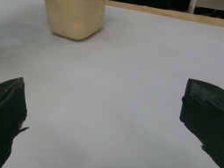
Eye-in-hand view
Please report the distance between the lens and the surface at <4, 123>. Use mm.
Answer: 69 mm
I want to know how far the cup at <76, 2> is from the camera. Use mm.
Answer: 271 mm
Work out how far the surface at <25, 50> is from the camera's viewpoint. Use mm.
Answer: 293 mm
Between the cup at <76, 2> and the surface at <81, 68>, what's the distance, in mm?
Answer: 98 mm
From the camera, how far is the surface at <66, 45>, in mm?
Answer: 308 mm
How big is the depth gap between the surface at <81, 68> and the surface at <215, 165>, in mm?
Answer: 93 mm
